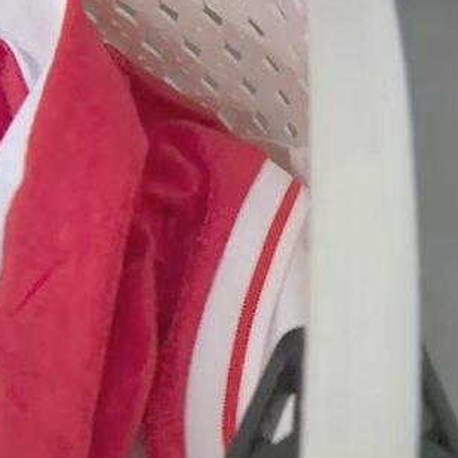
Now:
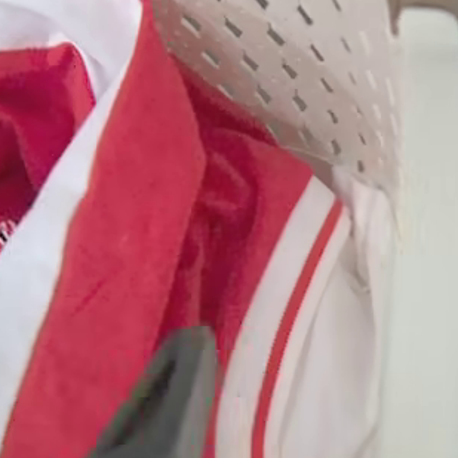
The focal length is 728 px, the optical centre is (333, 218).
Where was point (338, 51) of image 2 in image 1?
[276, 20]
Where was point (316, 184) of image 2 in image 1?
[271, 167]
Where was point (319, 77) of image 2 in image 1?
[263, 55]
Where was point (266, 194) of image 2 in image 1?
[217, 181]
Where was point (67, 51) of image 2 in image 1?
out of view
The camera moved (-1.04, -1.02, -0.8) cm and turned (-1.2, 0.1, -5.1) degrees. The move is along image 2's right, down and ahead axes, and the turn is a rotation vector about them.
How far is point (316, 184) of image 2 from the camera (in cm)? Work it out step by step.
In image 1: (271, 167)
Lens distortion: small
Without the rotation = (271, 167) rotated by (1.2, -0.1, 5.1) degrees = (275, 146)
Shift in x = 275 - 316 = -41 px
Pixels from centre = 275 - 333 = -58 px
Depth = (focal length × move right - pixels from centre × move ahead) / shift = (728 × (-1.04) - (-58) × (-0.8)) / (-41) = (-757.12 - 46.4) / (-41) = -803.52 / (-41) = 19.6 cm
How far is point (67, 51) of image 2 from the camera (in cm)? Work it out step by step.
In image 1: out of view, so can't triangulate
Depth ≈ 17.8 cm
